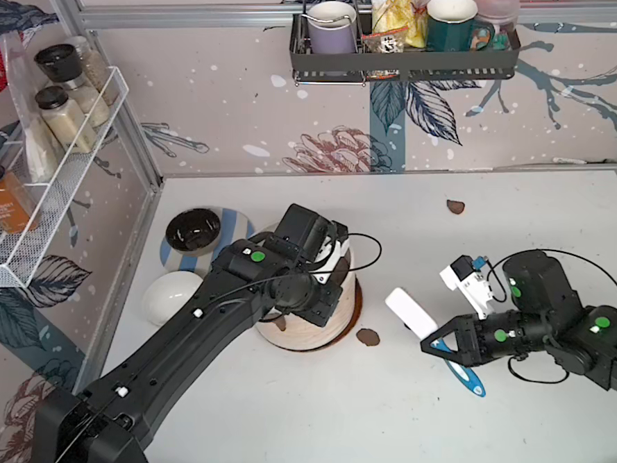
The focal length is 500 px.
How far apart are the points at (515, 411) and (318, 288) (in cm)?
42.9
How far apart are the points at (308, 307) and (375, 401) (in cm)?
28.9
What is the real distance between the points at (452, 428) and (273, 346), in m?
0.347
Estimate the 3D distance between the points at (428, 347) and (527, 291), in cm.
18.1
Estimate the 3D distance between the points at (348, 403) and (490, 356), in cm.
32.1
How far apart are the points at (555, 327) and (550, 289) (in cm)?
4.7
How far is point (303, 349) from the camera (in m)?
0.901
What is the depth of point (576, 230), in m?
1.125
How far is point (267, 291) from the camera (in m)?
0.555
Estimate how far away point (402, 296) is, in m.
0.747
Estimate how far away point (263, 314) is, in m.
0.565
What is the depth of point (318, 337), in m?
0.880
